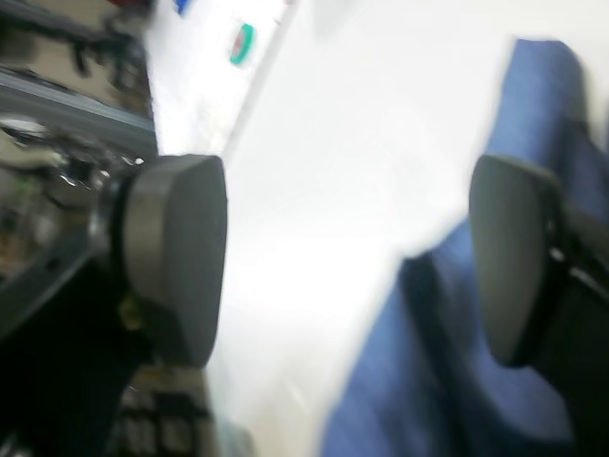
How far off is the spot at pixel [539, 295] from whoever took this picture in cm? 7.6
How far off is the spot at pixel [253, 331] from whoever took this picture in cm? 38.0
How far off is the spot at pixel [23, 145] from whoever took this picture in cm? 106.7
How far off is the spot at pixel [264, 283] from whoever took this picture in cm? 38.4
